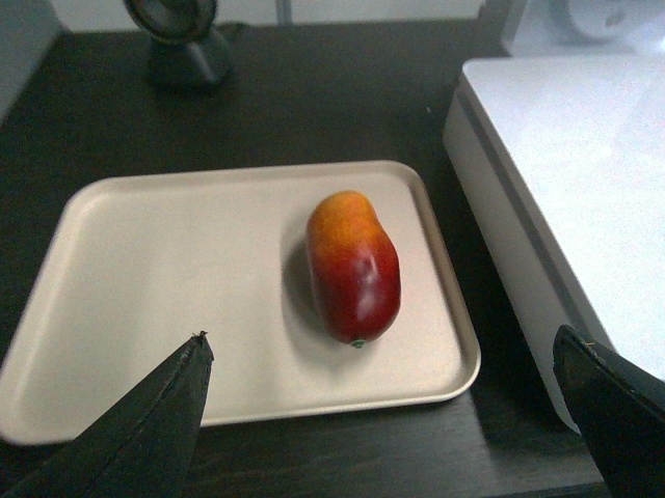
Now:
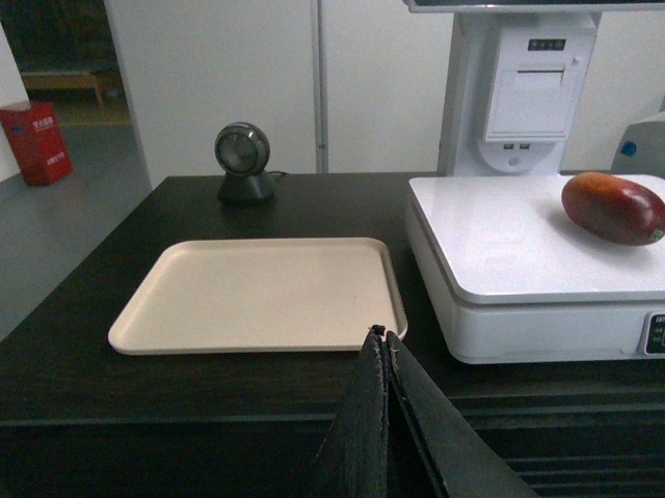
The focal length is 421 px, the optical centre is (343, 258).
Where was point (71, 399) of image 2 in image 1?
out of view
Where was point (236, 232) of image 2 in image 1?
[182, 150]
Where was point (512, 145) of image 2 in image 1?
out of view
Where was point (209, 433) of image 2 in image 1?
out of view
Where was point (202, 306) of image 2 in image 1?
[146, 315]
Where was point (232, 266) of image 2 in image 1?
[184, 223]
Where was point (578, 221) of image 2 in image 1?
out of view
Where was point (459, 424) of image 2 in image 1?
on the gripper
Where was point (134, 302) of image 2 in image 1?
[31, 318]
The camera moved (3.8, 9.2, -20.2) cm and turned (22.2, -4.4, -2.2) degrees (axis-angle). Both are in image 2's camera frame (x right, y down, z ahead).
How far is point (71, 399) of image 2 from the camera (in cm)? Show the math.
Same point in image 1: out of view, so can't triangulate
Estimated depth ≈ 36.2 cm
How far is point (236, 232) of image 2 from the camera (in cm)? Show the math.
Same point in image 1: (182, 150)
Lens distortion: small
With the camera's turn undone = (182, 150) rotated by (-22.2, 4.4, 2.2) degrees = (223, 311)
Shift in y = 311 − 232 = 79 px
Pixels from centre = 311 − 258 = 53 px
Depth = (focal length × move down − pixels from centre × move ahead) / shift = (421 × 9.2 − 53 × (-20.2)) / 79 = (3873.2 − (-1070.6)) / 79 = 4943.8 / 79 = 62.6 cm
